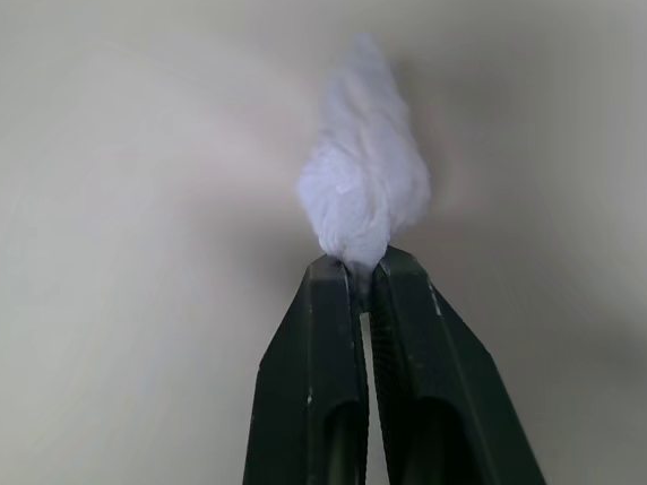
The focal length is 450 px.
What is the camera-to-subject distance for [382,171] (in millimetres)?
87

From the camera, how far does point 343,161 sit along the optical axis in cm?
8.8

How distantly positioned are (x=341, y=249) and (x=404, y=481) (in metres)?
0.039

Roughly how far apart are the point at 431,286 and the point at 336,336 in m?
0.019

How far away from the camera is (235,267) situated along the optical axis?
0.377 feet

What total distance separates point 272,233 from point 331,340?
0.179 ft

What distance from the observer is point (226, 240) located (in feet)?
0.384

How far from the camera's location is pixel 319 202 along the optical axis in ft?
0.291

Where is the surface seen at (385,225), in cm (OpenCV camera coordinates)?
(1.2, -0.3, 8.4)

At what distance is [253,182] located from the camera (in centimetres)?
11.9

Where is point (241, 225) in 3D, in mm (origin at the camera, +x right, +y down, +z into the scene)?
(-22, -5, 117)

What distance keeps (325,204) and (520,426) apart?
50mm

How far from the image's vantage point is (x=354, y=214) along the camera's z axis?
0.083 meters

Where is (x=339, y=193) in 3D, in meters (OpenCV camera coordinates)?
(0.003, -0.009, 0.086)

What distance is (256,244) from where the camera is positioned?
4.53 inches

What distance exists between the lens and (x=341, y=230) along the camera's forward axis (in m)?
0.083
